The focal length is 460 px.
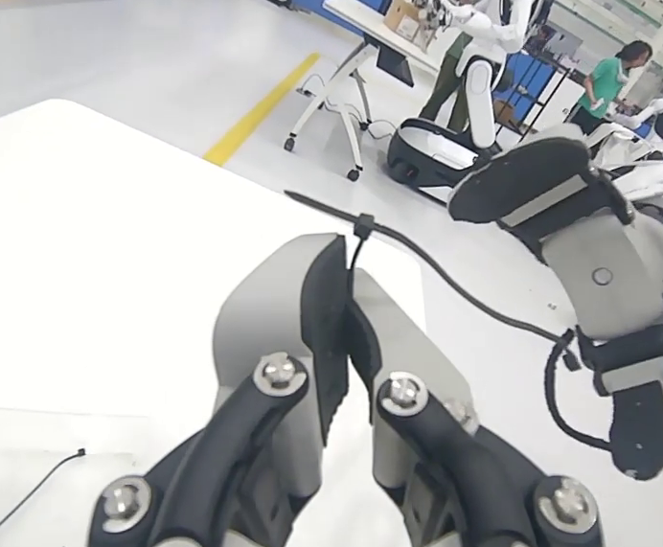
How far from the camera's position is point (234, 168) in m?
2.249

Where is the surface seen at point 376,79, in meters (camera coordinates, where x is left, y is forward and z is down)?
(-0.414, 4.205, -1.802)

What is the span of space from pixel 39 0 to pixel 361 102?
224.3 centimetres

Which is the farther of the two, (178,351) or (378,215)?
(378,215)

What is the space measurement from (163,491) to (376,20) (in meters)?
2.599

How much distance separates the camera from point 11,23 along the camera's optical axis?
94.53 inches

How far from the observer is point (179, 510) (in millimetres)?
67

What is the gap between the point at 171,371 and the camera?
392 mm

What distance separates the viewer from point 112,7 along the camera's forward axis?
3.254 meters

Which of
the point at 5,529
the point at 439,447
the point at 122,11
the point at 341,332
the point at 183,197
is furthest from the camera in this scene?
the point at 122,11

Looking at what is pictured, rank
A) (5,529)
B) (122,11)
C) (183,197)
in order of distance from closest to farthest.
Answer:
1. (5,529)
2. (183,197)
3. (122,11)

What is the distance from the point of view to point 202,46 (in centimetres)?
340.7

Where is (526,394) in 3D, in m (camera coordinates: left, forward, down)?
(-0.797, 1.850, 0.495)

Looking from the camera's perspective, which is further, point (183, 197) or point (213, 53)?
point (213, 53)

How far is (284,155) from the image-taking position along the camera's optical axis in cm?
258.6

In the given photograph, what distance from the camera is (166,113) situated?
2.397 meters

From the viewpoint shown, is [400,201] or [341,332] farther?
[400,201]

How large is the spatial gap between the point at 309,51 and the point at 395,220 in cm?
273.6

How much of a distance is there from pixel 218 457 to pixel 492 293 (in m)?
2.427

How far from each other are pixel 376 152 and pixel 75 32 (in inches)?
78.38

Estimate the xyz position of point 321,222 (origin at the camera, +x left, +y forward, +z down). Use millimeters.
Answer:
(14, 703, -78)

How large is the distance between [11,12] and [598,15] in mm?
5681

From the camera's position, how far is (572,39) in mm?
4979
